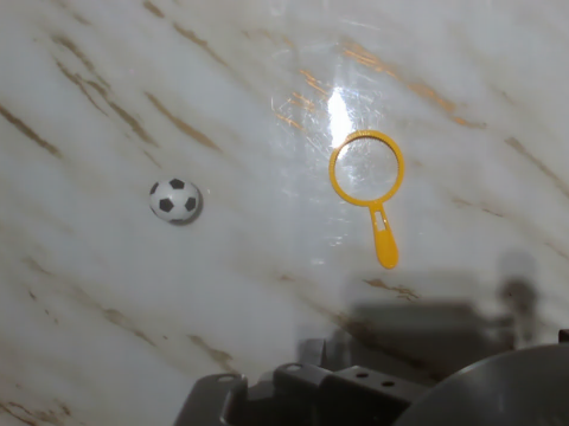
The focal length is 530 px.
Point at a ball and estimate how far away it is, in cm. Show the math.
Location: (176, 195)
Edge pixels: (167, 221), (181, 179)
Apparent size = √((181 − 167)² + (221 − 179)²) = 44 px
Physical size ≈ 3.2 cm
Depth = focal length × physical size / apparent size = 530 × 3.2 / 44 = 38.5 cm
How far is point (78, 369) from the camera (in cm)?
43.0
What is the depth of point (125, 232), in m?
0.43
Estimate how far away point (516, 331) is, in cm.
43.0
